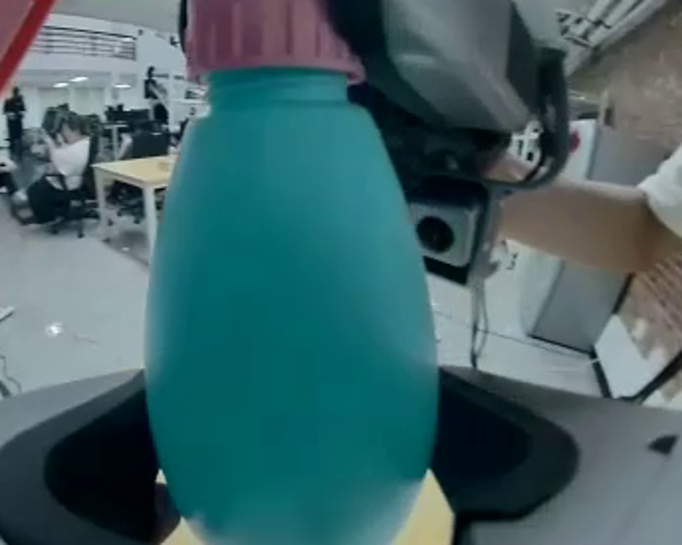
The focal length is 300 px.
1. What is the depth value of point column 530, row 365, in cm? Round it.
190 cm
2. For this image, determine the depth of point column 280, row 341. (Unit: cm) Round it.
6 cm
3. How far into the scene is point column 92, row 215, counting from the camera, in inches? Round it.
101 in
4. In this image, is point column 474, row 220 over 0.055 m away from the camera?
yes
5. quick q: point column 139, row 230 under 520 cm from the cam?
yes
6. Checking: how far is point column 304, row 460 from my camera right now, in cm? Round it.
7 cm
